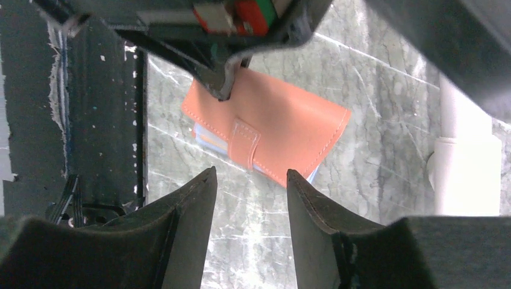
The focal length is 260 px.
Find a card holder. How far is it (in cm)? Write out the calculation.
Position in the image: (275, 127)
Edge pixels: (190, 88), (327, 153)
Apparent size = √((327 − 190)² + (153 − 88)²) = 152 px
Actual size ≈ 10.6 cm
Distance from the camera = focal length × actual size ÷ apparent size = 260 × 10.6 ÷ 152 = 18.1 cm
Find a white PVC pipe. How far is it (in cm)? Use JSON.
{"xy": [463, 164], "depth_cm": 15.7}
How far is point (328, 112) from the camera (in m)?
0.161
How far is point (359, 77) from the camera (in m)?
0.208
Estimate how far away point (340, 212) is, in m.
0.086
